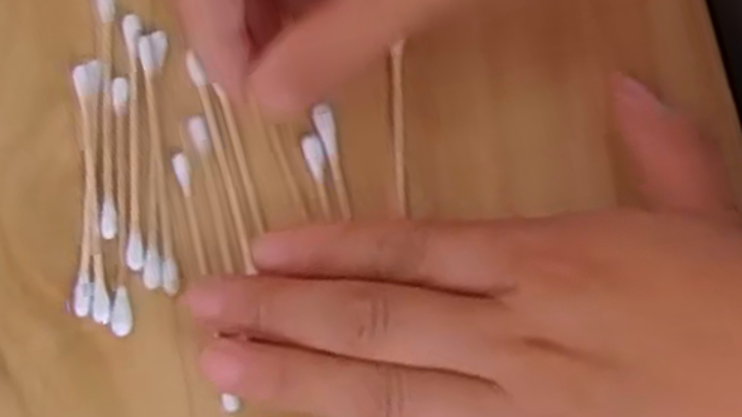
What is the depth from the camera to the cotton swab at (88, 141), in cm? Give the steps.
Edges: (85, 63), (85, 317)
True span across the line of sight ~ 6.9 cm
Apparent span = 317 - 63 = 254 px
Focal length ~ 1070 px
Depth = focal length * true span / apparent span = 1070 * 6.9 / 254 = 29.1 cm
